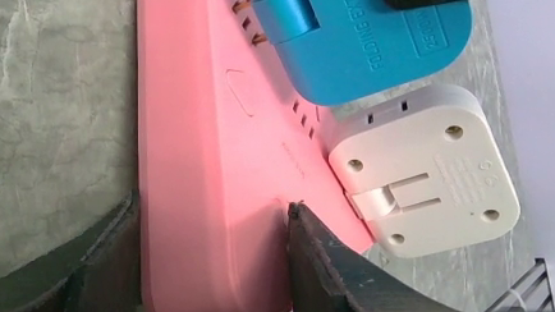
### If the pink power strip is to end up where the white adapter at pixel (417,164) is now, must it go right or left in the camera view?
Right.

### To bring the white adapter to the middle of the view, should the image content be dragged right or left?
Left.

